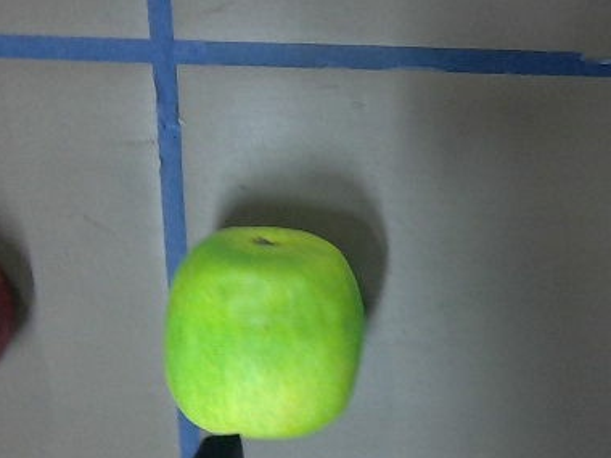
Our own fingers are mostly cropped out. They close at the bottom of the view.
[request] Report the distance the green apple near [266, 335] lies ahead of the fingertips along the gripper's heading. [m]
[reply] 0.099 metres
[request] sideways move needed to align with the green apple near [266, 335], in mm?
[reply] left 63 millimetres
